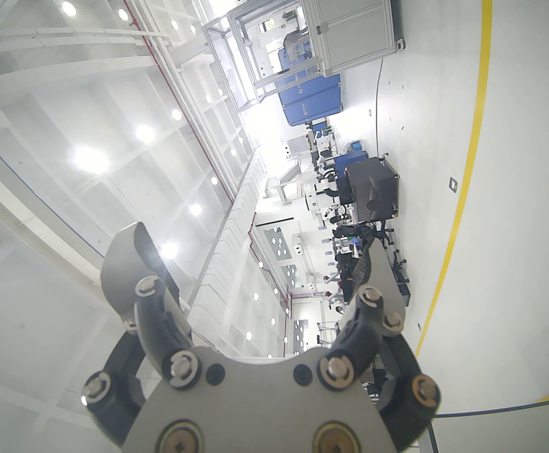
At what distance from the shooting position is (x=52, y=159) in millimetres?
2650

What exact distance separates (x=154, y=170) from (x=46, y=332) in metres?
3.431

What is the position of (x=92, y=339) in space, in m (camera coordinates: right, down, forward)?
(-2.516, 1.617, 2.826)

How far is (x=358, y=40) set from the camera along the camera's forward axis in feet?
5.503

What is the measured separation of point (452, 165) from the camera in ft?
4.825

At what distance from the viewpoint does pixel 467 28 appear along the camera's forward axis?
91.3 cm

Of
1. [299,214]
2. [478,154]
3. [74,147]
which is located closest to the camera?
[478,154]

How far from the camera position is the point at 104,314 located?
10.170ft

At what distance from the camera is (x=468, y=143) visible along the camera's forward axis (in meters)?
1.227

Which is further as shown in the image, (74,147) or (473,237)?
(74,147)

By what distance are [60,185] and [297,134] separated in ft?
20.219

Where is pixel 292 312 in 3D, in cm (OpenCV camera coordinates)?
(113.9, 334.6, 812.4)

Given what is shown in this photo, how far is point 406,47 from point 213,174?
568.3 cm

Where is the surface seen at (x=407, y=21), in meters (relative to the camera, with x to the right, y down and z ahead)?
(1.173, -1.701, 1.497)

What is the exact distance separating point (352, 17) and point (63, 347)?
15.780 ft

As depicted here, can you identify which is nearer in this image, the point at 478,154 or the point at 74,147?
the point at 478,154

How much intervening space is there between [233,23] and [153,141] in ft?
11.851

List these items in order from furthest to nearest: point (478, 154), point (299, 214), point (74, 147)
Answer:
point (299, 214) → point (74, 147) → point (478, 154)

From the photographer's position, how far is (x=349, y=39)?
1.683m

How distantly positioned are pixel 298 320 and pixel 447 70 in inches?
320.94

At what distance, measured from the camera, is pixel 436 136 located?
1.588 metres

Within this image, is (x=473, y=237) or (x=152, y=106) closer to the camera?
(x=473, y=237)

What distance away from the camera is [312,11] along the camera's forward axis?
5.227ft
